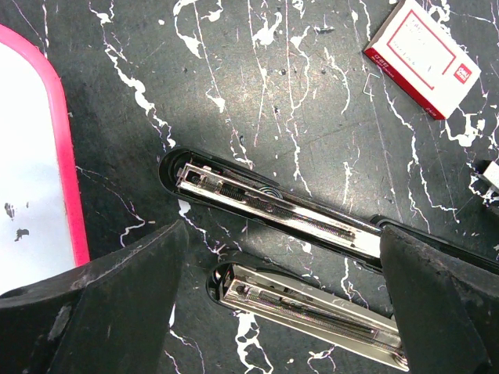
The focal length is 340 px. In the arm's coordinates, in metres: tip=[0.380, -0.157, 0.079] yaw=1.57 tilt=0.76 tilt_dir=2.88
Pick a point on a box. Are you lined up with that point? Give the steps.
Box: at (415, 52)
Where the gripper would land, going straight down: (264, 210)
Error right in the picture ≈ 0.094 m
Error up in the picture ≈ 0.091 m
Picture right, in the arm's axes = (cos(yaw), sin(yaw)) = (cos(1.57), sin(1.57)) = (0.001, 1.000)
Picture up, in the arm's axes = (-sin(yaw), cos(yaw)) = (-1.000, 0.001)
Move = error right × picture right + error up × picture up = 0.094 × (0.001, 1.000) + 0.091 × (-1.000, 0.001) = (-0.091, 0.094) m
Goal = tip + move = (0.380, -0.157) + (-0.091, 0.094) = (0.289, -0.063) m
Distance to move = √((-0.091)² + 0.094²) = 0.131 m
Lined up (within 0.02 m)? 0.131 ≥ 0.02, so no
